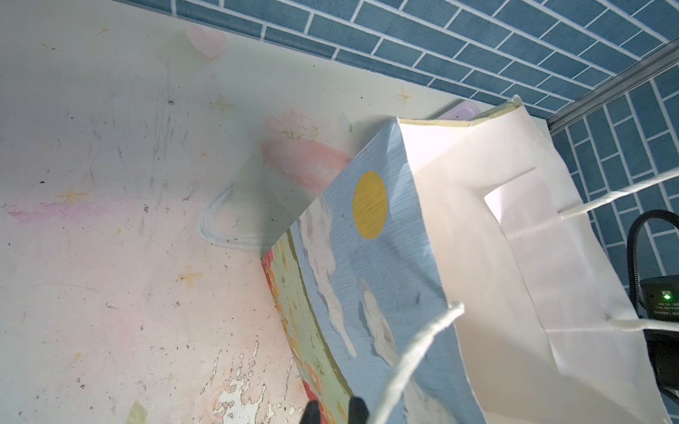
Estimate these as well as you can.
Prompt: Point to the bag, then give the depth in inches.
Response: x=378, y=275, 6.0in

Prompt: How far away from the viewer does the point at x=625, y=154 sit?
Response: About 27.0in from the camera.

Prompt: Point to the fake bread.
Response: I don't see the fake bread anywhere in the frame.

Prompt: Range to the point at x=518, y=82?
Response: The depth is 26.3in.

